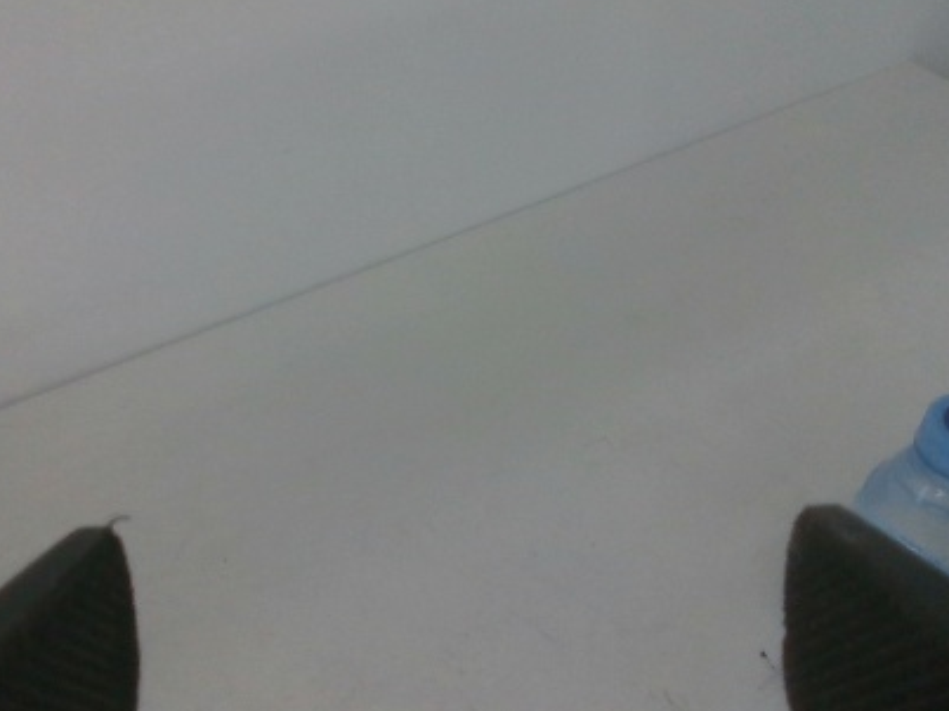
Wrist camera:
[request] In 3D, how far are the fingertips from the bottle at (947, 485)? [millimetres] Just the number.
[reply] 381
